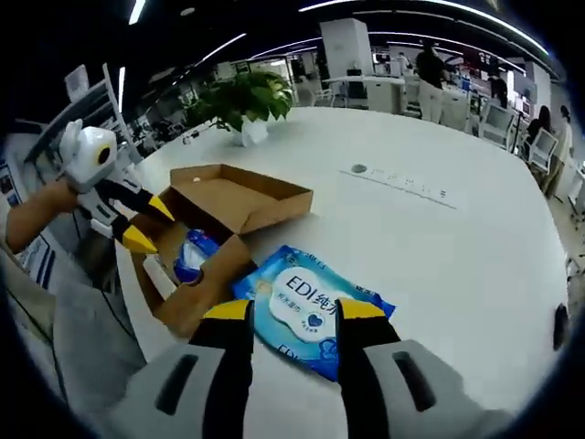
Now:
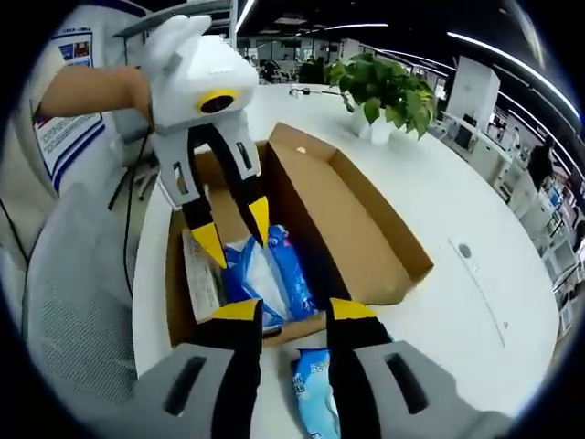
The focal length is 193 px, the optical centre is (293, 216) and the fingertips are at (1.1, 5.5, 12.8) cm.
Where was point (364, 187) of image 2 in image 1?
[245, 176]
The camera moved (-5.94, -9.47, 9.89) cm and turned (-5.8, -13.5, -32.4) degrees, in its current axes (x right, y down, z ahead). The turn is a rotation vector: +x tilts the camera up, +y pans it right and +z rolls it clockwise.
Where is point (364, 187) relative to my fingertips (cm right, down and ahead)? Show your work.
Match in image 1: (245, 176)
Lens distortion: too large to triangulate
Depth ~ 32.1 cm
Right of the camera ~ 12.5 cm
Down from the camera ~ -5.2 cm
From the fingertips = (right, down, depth) - fingertips = (12.5, -5.2, 32.1) - (1.1, 5.5, 12.8) = (11.4, -10.7, 19.3) cm
Between the fingers? no
